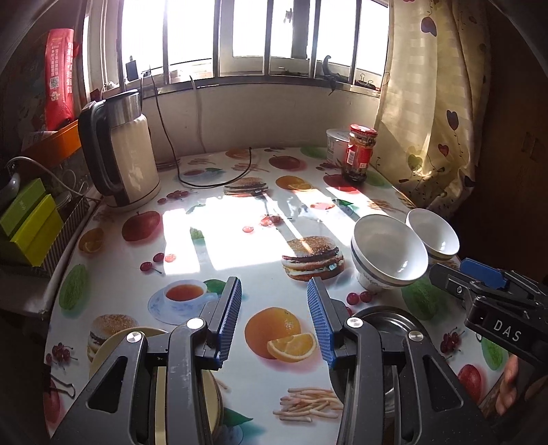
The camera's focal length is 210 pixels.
**Give the depth of the surface at (340, 163) relative to the camera.**
Around 51.6 centimeters.

**what is distance between the surface at (232, 141) and the surface at (340, 163)**
Around 31.9 centimeters.

**How far into the scene is the surface at (332, 231), counting from the camera?**
Around 34.5 centimeters.

**Please tell me whether the surface at (340, 231) or the surface at (232, 141) is farther from the camera.**
The surface at (232, 141).

